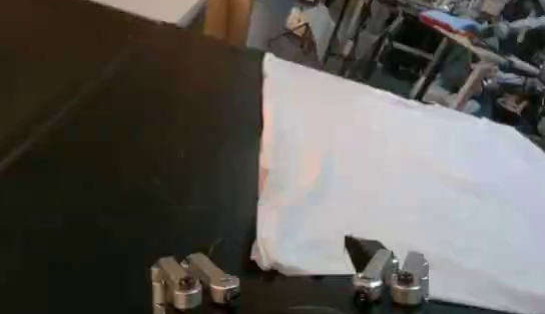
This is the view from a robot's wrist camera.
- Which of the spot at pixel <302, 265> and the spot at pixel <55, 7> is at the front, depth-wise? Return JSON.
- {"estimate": "spot at pixel <302, 265>"}
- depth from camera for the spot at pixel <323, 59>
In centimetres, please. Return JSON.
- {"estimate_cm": 332.1}
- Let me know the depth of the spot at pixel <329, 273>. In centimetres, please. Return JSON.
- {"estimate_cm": 26.1}
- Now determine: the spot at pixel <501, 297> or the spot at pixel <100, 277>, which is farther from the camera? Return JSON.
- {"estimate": "spot at pixel <501, 297>"}
